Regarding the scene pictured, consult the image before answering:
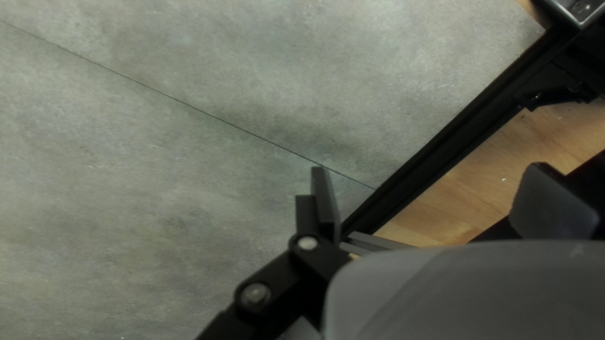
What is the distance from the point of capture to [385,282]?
0.244ft

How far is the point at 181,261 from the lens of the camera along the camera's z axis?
0.344 m

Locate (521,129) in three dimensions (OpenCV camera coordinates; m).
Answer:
(0.171, -0.033, 0.263)

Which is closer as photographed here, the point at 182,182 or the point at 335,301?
the point at 335,301

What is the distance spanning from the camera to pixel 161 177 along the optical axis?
26.7 centimetres

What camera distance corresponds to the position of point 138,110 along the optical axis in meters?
0.226

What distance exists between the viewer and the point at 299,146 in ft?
0.852

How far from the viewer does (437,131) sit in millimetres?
263

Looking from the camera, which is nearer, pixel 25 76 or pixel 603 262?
pixel 603 262

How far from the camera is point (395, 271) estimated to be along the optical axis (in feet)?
0.251

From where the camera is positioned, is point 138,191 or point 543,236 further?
point 138,191

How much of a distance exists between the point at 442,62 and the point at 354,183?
11.8 centimetres

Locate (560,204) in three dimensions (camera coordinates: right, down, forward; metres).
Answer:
(0.097, 0.012, 0.126)

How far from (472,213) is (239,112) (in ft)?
0.806

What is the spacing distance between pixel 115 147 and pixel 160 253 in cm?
13.2

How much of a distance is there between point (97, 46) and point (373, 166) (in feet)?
0.682

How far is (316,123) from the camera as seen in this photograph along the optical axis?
9.72 inches
